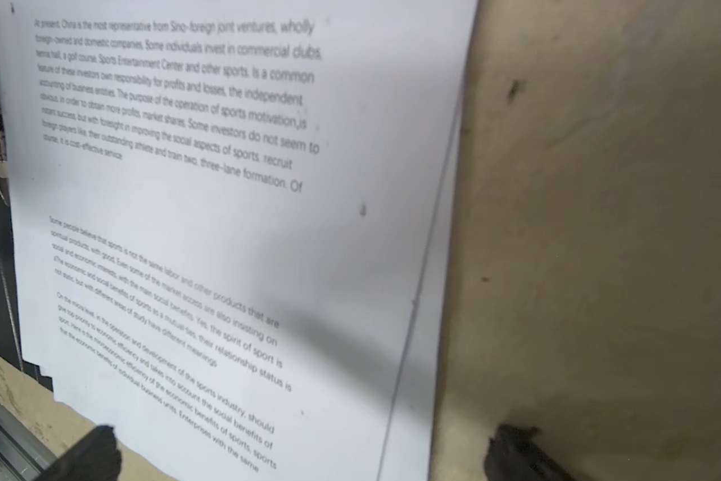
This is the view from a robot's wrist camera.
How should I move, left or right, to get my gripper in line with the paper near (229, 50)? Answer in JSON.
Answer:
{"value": "left"}
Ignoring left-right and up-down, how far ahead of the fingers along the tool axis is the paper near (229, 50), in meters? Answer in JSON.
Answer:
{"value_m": 0.067}
